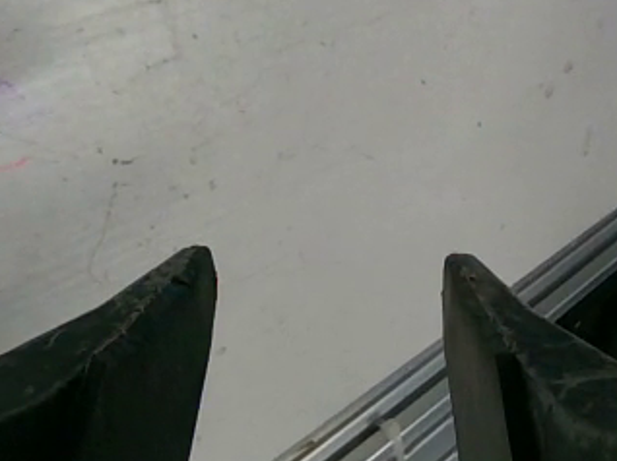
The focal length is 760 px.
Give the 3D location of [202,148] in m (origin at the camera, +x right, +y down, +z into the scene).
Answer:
(-0.033, -0.026, 0.241)

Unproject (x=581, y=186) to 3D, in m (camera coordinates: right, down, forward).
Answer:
(0.144, -0.023, 0.394)

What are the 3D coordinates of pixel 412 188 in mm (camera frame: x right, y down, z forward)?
(43, -17, 311)

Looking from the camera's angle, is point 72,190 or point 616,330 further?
point 616,330

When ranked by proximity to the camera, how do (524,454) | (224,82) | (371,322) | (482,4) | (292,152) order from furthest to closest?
(371,322) → (482,4) → (292,152) → (224,82) → (524,454)

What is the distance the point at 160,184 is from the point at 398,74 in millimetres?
101

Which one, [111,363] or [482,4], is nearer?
[111,363]

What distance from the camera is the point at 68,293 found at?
233mm

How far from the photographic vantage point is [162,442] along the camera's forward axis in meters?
0.116

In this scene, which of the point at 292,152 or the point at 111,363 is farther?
the point at 292,152

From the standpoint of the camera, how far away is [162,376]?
11.4 centimetres

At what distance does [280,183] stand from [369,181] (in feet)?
0.142

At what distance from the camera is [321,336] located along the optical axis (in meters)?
0.312

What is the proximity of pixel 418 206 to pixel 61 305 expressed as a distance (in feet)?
0.492

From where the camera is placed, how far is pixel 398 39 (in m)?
0.274

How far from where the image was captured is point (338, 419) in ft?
1.139

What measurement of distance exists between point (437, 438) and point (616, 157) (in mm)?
180

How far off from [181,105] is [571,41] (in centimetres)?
19.9

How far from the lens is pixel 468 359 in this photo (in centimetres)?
11.1

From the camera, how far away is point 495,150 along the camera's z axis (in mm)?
336

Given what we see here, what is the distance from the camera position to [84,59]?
0.676 ft

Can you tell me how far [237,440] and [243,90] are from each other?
0.465 feet

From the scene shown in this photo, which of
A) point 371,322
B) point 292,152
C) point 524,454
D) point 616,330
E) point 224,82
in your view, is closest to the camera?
point 524,454
